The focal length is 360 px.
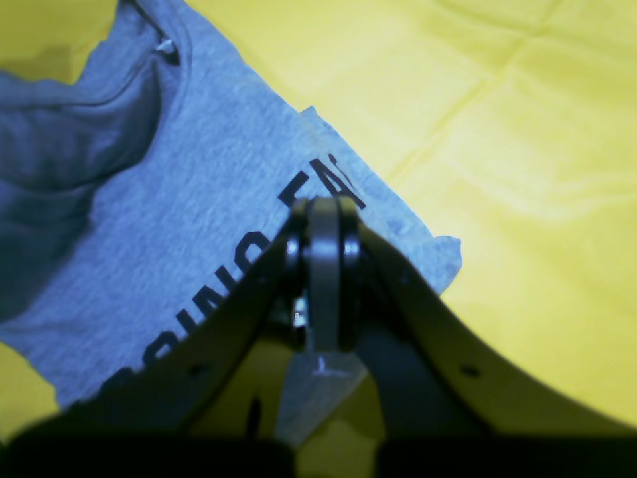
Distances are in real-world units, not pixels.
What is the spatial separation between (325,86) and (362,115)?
0.03m

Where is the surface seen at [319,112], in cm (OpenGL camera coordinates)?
(0.1, 8.3, -23.9)

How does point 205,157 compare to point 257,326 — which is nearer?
point 257,326

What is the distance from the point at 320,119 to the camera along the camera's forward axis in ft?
0.78

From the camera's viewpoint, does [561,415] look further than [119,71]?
No

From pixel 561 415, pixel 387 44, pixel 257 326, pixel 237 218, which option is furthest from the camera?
pixel 387 44

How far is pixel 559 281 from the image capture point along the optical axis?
21.9cm

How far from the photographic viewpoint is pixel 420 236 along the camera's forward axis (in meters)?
0.21

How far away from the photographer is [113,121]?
0.690ft

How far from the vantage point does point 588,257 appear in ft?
0.73

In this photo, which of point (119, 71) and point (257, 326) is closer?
point (257, 326)

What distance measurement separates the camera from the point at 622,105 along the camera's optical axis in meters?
0.25

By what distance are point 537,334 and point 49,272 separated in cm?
28.5

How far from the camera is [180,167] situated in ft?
0.67

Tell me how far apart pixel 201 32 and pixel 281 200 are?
134 millimetres

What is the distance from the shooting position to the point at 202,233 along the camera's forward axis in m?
0.19

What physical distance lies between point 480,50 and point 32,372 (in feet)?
1.14

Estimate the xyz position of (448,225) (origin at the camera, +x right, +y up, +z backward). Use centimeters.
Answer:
(8.1, 0.9, -22.5)

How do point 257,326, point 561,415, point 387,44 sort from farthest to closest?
point 387,44 → point 257,326 → point 561,415

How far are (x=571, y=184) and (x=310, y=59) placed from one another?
19.3 centimetres

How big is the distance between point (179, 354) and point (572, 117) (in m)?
0.29

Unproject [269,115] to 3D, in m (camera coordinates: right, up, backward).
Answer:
(-0.025, 0.064, -0.188)

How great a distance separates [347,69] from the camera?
24.7cm
